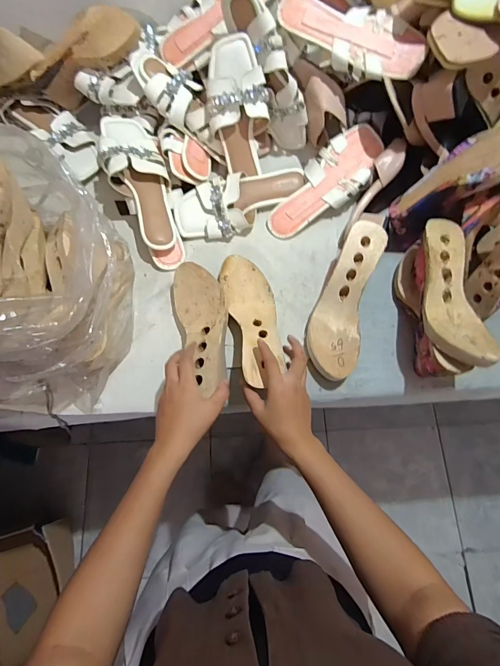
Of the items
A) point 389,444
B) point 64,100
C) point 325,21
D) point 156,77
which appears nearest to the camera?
point 325,21

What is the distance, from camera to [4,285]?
45.1 centimetres

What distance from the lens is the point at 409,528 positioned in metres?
1.147

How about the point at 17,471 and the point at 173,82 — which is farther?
the point at 17,471

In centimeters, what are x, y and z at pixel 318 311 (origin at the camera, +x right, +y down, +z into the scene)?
(11.0, -3.5, 58.6)

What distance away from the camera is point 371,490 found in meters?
1.193

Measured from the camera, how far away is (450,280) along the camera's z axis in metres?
0.542

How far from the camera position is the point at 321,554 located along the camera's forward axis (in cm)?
49.4

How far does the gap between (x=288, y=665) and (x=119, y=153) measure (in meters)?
0.651

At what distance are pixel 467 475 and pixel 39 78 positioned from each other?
5.073 feet

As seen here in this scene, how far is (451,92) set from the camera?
514mm

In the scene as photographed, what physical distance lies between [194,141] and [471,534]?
136.9 centimetres

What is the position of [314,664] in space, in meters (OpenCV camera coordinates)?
(0.041, 0.211, 0.239)

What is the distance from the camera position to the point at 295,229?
25.54 inches

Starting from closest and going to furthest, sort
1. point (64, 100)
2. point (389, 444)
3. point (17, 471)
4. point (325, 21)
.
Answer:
point (325, 21) → point (64, 100) → point (17, 471) → point (389, 444)

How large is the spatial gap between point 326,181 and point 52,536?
3.691ft

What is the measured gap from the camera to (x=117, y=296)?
0.581 meters

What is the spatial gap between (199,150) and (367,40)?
311mm

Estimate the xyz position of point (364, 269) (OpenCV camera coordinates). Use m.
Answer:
(0.180, -0.100, 0.571)

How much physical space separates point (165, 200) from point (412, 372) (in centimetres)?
49.9

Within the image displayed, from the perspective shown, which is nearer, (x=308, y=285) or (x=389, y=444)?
(x=308, y=285)

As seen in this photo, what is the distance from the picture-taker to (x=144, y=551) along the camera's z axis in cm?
38.1

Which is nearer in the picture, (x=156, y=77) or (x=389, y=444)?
(x=156, y=77)
